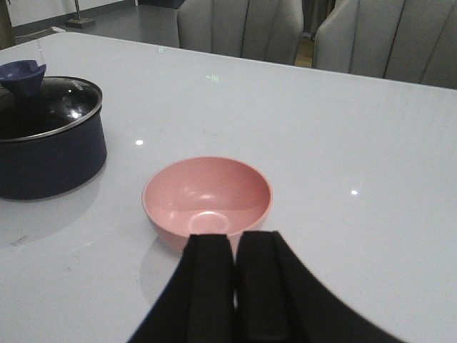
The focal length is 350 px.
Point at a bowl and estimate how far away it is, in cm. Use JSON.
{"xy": [207, 194], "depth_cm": 41.7}
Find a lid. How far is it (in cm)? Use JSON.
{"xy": [66, 101], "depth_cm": 45.4}
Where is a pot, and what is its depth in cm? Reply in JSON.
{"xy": [53, 146], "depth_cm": 40.8}
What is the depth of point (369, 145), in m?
0.56
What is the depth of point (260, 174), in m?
0.39
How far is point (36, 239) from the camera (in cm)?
38.7
